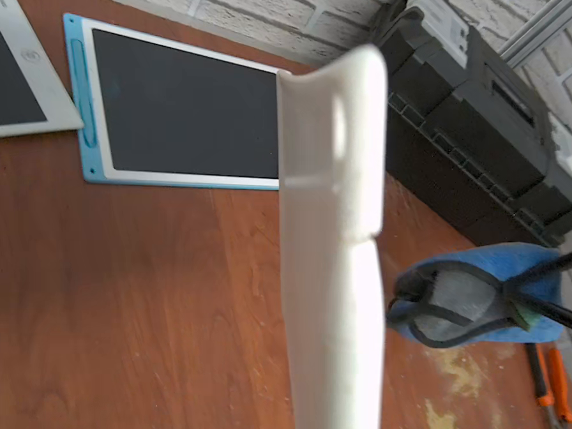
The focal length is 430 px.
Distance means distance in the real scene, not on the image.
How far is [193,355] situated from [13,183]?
0.19 meters

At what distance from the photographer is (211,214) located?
0.46m

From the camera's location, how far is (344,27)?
675mm

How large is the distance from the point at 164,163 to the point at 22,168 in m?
0.12

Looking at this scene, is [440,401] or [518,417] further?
[518,417]

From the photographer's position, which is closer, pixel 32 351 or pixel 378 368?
pixel 378 368

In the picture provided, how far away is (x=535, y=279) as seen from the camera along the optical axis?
1.106ft

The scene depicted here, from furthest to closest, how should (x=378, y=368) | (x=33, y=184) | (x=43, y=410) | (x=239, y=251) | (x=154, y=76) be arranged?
1. (x=154, y=76)
2. (x=239, y=251)
3. (x=33, y=184)
4. (x=43, y=410)
5. (x=378, y=368)

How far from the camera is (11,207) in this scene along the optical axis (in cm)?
37.1

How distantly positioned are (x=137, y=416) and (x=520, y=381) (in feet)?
1.74

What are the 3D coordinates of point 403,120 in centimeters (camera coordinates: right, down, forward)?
(16.0, -11.7, 56.3)

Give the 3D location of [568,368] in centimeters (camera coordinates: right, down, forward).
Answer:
(49.9, 25.5, 69.3)

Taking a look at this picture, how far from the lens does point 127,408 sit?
34.6 centimetres

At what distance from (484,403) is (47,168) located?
555mm

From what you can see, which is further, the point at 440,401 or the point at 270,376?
the point at 440,401

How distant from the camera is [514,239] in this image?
632mm

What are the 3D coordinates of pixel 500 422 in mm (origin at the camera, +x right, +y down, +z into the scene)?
(289, 261, 539)

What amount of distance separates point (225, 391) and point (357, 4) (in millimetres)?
536

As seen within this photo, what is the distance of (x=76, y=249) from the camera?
1.249ft

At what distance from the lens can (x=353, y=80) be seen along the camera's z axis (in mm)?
63

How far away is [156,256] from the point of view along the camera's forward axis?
411 millimetres

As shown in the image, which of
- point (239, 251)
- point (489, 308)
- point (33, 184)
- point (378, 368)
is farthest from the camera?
point (239, 251)

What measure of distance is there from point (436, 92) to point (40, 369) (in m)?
0.48
